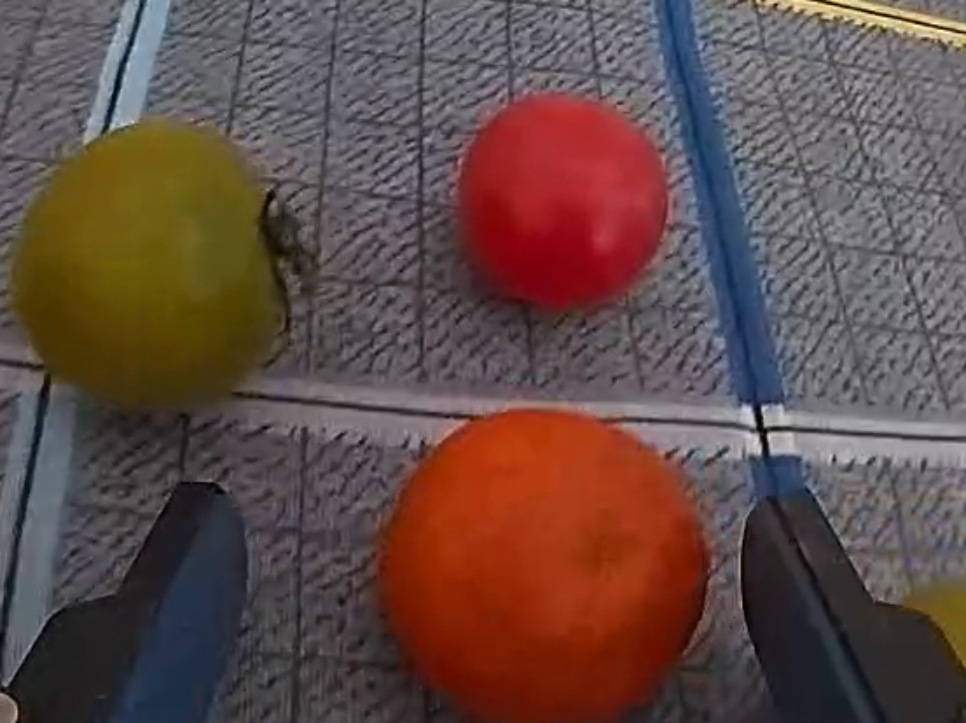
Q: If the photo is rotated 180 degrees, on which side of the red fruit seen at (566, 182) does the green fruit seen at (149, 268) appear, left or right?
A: right
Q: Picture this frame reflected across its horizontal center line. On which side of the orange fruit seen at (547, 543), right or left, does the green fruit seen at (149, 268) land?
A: left
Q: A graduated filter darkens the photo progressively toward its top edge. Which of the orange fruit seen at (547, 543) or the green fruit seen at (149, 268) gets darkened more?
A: the green fruit
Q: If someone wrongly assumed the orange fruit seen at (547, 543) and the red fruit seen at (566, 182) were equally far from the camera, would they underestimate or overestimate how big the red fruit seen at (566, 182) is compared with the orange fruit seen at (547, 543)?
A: underestimate
